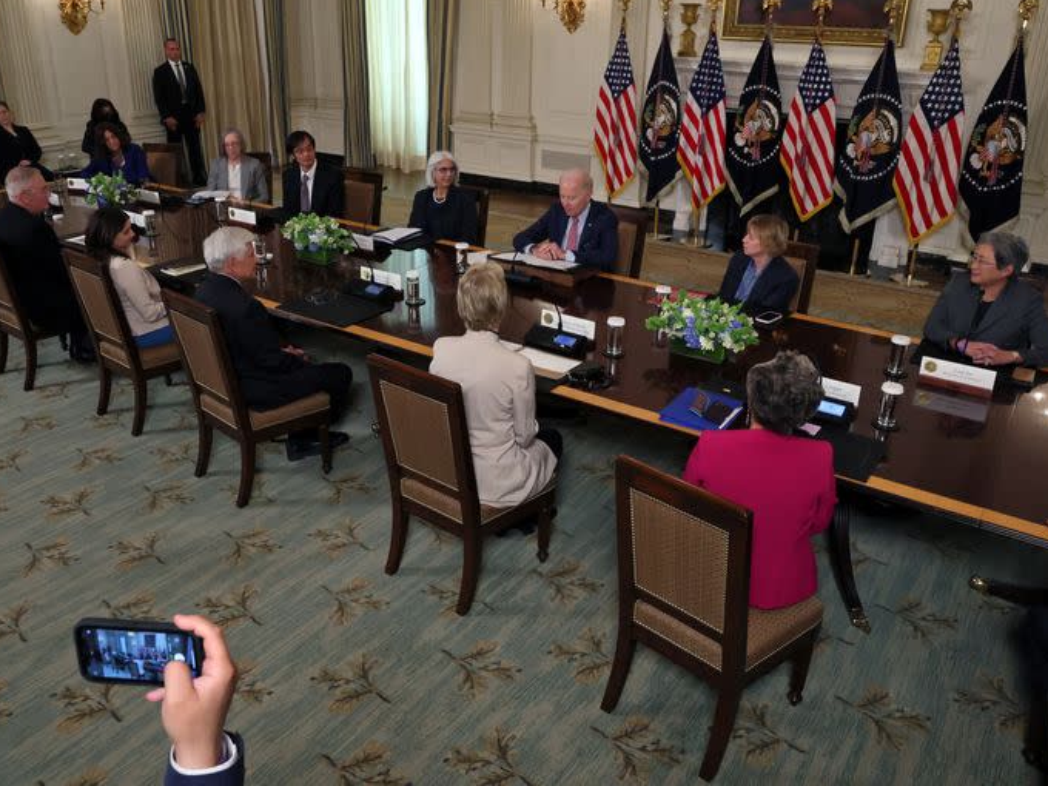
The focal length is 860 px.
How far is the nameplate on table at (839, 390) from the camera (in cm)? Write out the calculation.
Edge pixels: (822, 387), (860, 396)
Real span ≈ 13.7 cm
Span in pixels = √((860 - 822)² + (396 - 387)²) = 39 px
Depth = focal length × real span / span in pixels = 860 × 13.7 / 39 = 302.1 cm
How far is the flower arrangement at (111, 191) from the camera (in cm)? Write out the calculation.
Edge pixels: (87, 189), (135, 189)
Real span ≈ 32.3 cm
Span in pixels = 135 - 87 = 48 px
Depth = focal length × real span / span in pixels = 860 × 32.3 / 48 = 578.7 cm
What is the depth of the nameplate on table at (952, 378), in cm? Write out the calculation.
Edge pixels: (918, 368), (996, 384)
Real span ≈ 29.2 cm
Span in pixels = √((996 - 918)² + (384 - 368)²) = 80 px
Depth = focal length × real span / span in pixels = 860 × 29.2 / 80 = 313.9 cm
